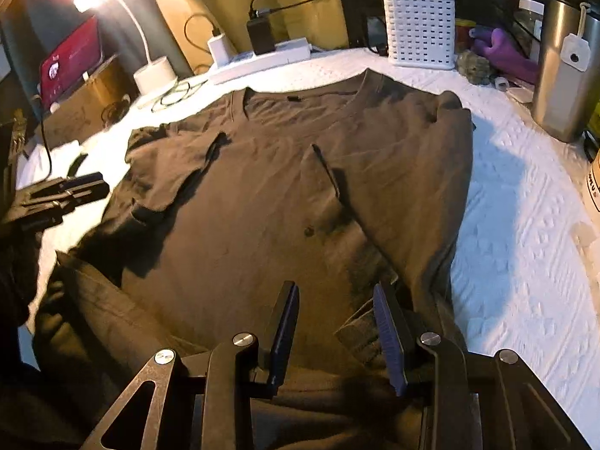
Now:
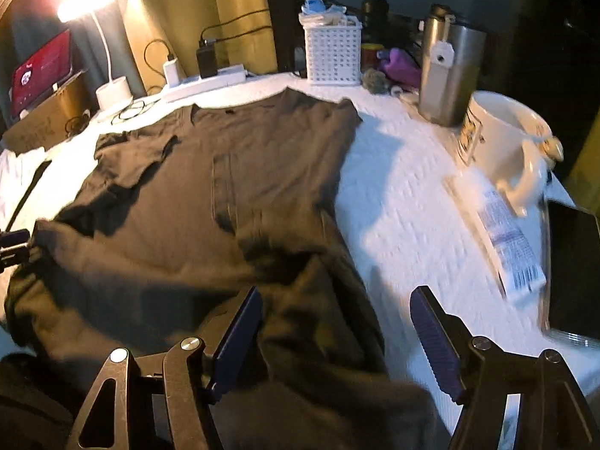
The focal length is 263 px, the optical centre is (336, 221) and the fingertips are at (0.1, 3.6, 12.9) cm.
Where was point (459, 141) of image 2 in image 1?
[588, 172]
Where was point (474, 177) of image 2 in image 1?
out of view
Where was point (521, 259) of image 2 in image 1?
out of view
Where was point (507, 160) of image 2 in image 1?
out of view
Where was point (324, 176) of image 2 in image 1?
[441, 222]
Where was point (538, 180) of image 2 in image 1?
out of view
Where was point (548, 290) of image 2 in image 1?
out of view
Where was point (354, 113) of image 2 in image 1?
[468, 118]
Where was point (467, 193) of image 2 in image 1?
out of view
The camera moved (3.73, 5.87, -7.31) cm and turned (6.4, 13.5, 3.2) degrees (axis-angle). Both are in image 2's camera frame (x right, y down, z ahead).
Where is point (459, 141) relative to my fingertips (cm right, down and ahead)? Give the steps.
Same point in image 1: (588, 172)
Lens distortion: too large to triangulate
Depth ≈ 26.1 cm
Right of the camera ≈ 13.8 cm
Down from the camera ≈ -9.0 cm
From the fingertips = (right, down, depth) - fingertips = (13.8, -9.0, 26.1) - (0.1, 3.6, 12.9) = (13.7, -12.6, 13.2) cm
Between the fingers? no
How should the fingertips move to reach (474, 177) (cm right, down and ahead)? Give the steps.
Same point in image 1: out of view, so can't triangulate
Depth ≈ 20.7 cm
Right of the camera ≈ 12.2 cm
Down from the camera ≈ -3.9 cm
From the fingertips = (right, down, depth) - fingertips = (12.2, -3.9, 20.7) - (0.1, 3.6, 12.9) = (12.1, -7.5, 7.8) cm
Between the fingers? no
